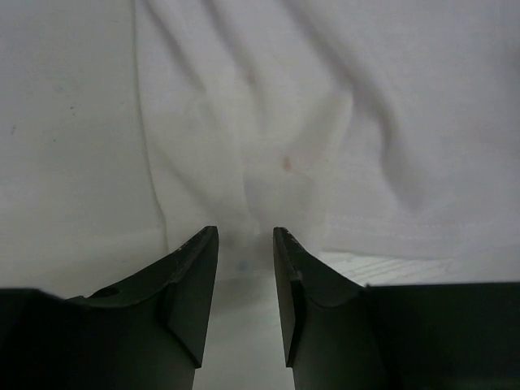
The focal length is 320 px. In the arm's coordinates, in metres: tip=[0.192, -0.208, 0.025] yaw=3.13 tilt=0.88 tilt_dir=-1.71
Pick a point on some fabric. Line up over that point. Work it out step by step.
Fabric: pixel (354, 123)
Going straight down, the gripper lands at: (240, 230)
Offset right in the picture ≈ 0.062 m
Offset up in the picture ≈ 0.056 m
Picture right, in the arm's axes = (cos(yaw), sin(yaw)) = (cos(3.13), sin(3.13)) = (-1.000, 0.012)
Picture up, in the arm's axes = (-sin(yaw), cos(yaw)) = (-0.012, -1.000)
Move = offset right × picture right + offset up × picture up = 0.062 × (-1.000, 0.012) + 0.056 × (-0.012, -1.000) = (-0.063, -0.055) m
Target = tip + move = (0.192, -0.208) + (-0.063, -0.055) = (0.129, -0.263) m
Distance to move = √((-0.063)² + (-0.055)²) = 0.084 m
Lined up already (within 0.02 m)? 0.084 ≥ 0.02, so no
